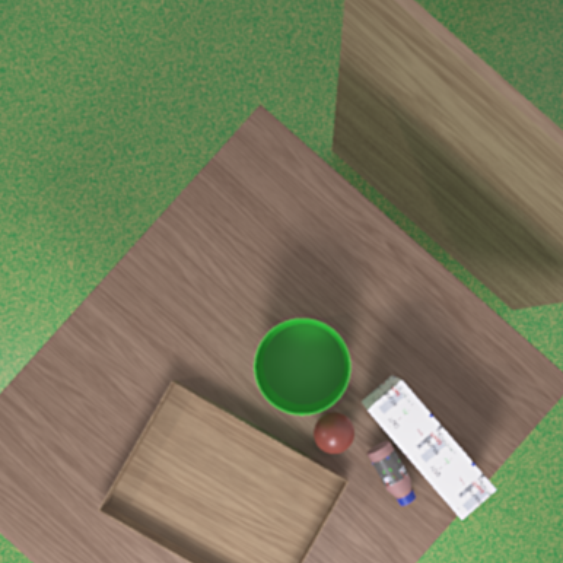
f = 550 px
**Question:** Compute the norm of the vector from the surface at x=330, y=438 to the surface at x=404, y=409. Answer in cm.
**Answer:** 13

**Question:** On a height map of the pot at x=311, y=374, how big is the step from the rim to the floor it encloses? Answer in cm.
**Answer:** 10

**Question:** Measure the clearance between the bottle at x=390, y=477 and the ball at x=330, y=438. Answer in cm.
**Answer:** 3

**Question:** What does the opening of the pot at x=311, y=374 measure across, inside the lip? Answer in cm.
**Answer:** 14

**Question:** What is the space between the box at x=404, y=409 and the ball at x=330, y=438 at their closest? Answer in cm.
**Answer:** 3

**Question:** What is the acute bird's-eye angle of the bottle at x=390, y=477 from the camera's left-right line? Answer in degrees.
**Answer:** 61

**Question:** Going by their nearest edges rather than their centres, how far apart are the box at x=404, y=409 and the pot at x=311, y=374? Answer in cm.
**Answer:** 4

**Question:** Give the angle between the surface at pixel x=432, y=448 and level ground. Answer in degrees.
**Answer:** 0

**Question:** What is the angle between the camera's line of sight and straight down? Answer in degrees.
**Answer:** 7

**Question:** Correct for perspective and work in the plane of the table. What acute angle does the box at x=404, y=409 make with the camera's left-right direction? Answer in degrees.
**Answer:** 49

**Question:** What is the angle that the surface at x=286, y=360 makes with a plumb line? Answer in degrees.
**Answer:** 90

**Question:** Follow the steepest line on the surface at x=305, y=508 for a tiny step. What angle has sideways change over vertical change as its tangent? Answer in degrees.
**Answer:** 90

